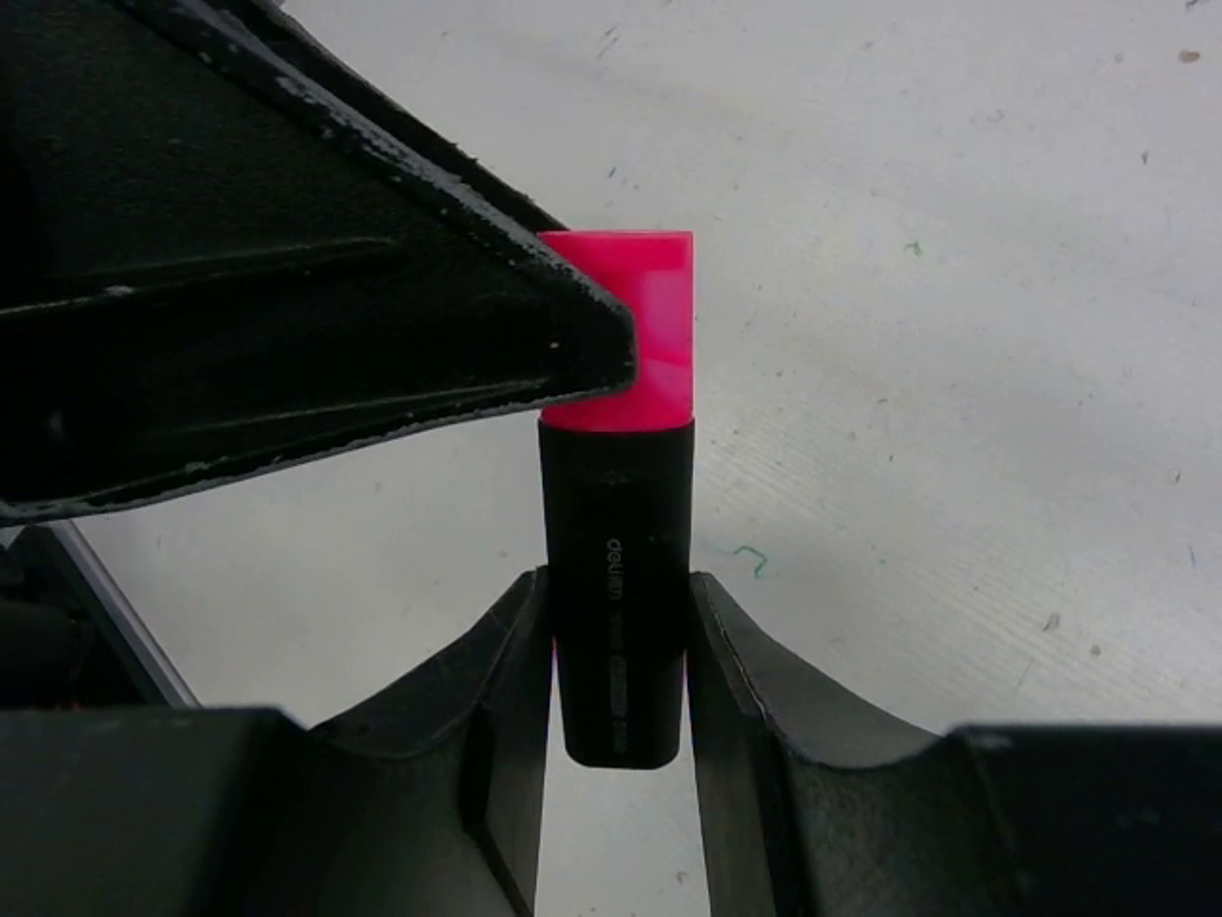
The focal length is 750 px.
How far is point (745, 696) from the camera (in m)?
0.087
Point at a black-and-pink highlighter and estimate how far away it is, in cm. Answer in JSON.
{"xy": [617, 453], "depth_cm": 12.5}
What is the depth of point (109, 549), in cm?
44.5
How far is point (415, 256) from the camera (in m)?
0.093
